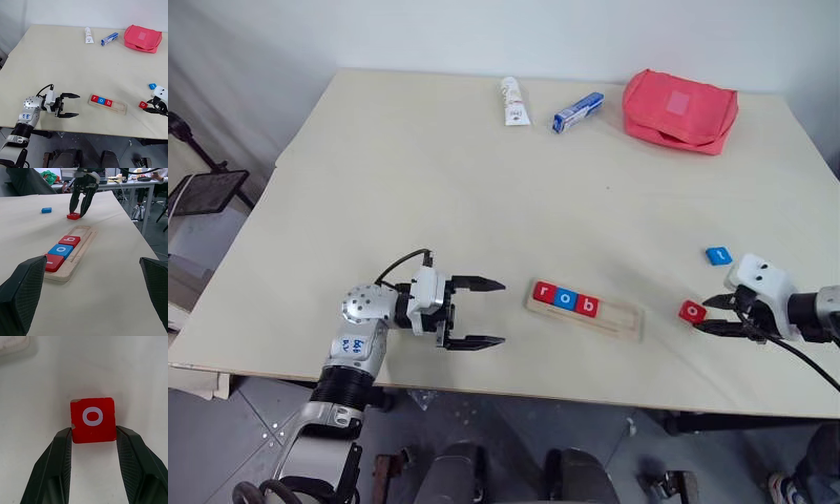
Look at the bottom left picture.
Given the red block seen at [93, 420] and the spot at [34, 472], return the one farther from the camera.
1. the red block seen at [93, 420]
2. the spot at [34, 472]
1
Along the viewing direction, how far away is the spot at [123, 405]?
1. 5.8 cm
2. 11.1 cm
2
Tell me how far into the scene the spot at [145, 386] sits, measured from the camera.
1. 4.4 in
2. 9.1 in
1
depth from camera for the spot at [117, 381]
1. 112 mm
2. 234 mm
1
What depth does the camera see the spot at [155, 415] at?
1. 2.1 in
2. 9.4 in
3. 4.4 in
3
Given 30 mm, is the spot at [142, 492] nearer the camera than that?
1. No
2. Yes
1
